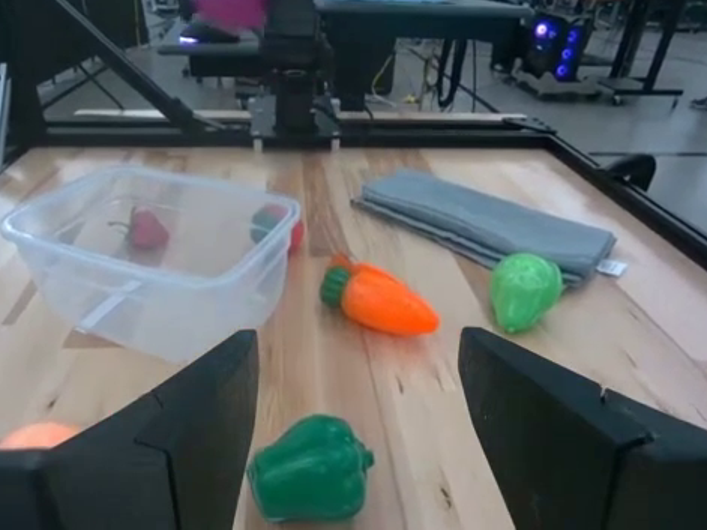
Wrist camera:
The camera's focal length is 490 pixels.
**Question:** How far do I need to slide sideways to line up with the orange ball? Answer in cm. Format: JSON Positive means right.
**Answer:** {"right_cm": -13.4}

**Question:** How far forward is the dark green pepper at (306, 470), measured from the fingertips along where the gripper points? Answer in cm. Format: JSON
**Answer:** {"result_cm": 7.5}

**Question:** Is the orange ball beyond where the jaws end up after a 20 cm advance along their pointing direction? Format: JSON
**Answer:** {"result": false}

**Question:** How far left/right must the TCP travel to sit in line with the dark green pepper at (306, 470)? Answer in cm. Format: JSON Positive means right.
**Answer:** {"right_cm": -1.4}

